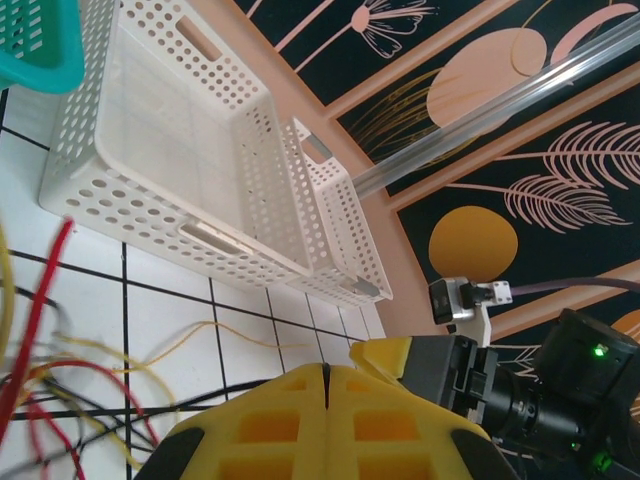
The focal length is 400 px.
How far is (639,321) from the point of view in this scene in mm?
661

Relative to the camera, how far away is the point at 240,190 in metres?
0.538

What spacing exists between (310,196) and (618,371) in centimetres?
39.1

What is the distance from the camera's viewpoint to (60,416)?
232 millimetres

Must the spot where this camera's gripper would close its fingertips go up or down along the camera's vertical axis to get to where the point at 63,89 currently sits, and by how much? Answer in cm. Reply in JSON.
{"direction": "up", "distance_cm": 11.5}

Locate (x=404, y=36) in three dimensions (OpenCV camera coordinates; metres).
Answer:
(0.148, -0.352, 0.673)

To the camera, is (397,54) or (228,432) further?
(397,54)

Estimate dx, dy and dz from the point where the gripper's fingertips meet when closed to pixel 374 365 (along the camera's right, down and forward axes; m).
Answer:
(0.043, 0.064, 0.220)

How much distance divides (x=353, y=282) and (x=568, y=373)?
287mm

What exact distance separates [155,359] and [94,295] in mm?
67

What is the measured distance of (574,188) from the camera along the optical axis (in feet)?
2.522

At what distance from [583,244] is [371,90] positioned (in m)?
0.494

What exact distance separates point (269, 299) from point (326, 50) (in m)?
0.430

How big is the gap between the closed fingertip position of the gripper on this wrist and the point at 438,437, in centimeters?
3.6

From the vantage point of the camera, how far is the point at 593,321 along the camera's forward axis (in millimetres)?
314

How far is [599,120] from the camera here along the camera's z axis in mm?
780

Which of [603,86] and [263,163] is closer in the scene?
[263,163]

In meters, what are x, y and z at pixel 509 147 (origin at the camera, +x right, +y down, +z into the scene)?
(0.417, -0.206, 0.856)

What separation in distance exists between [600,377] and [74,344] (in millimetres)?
379

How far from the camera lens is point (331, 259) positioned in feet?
1.667

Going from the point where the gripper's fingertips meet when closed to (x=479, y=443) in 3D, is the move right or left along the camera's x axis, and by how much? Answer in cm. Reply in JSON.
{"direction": "right", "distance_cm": 2.3}

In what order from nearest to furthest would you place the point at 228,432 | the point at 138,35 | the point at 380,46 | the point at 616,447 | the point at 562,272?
the point at 228,432 → the point at 616,447 → the point at 138,35 → the point at 380,46 → the point at 562,272

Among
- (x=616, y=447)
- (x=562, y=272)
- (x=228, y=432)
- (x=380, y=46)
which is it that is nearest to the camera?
(x=228, y=432)

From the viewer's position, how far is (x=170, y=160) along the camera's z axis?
1.440ft

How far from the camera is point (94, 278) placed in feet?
0.960

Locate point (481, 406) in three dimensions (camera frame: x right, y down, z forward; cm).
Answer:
(12.3, 12.4, 29.6)

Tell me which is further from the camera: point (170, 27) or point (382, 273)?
point (382, 273)
